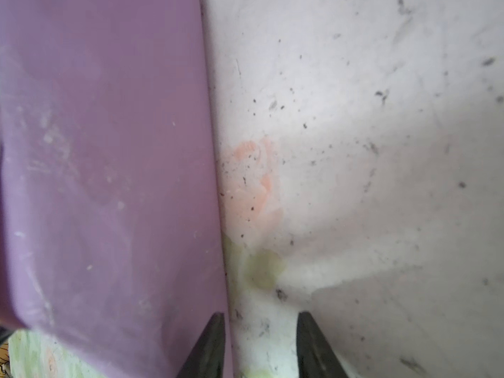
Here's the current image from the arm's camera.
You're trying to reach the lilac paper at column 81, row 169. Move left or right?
Should be left.
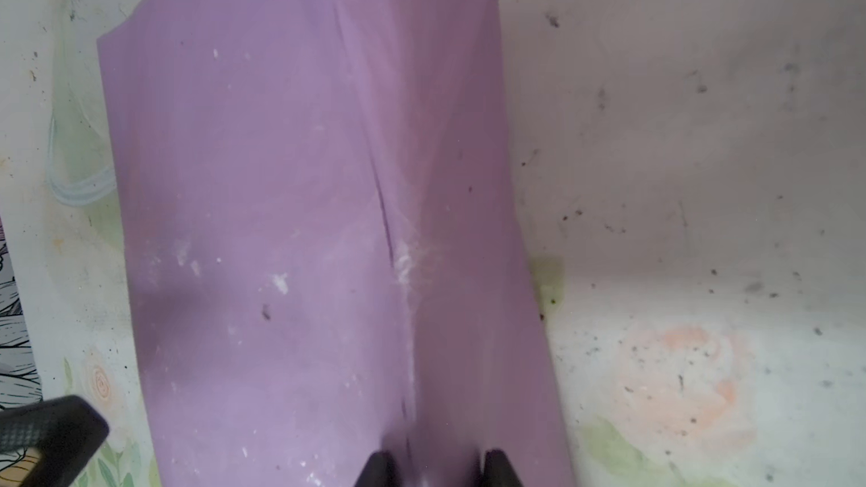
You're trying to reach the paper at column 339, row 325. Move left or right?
Should be left.
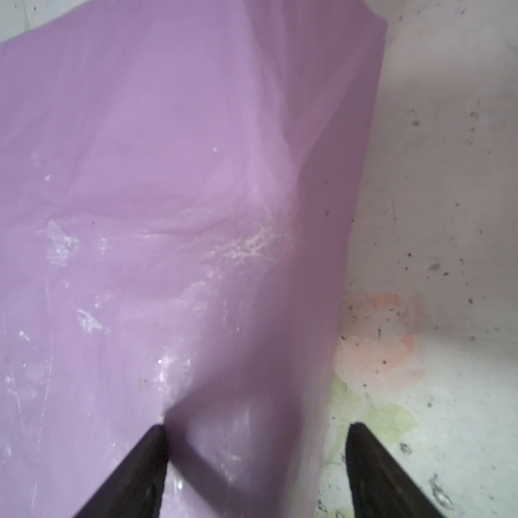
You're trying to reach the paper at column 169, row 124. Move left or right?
Should be left.
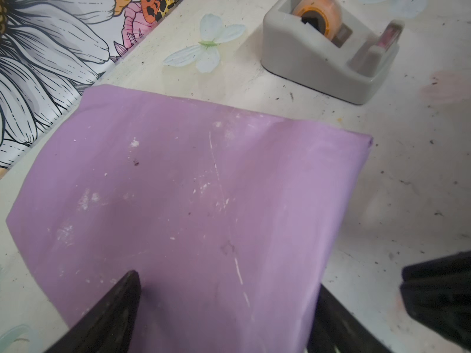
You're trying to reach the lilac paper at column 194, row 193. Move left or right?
Should be left.
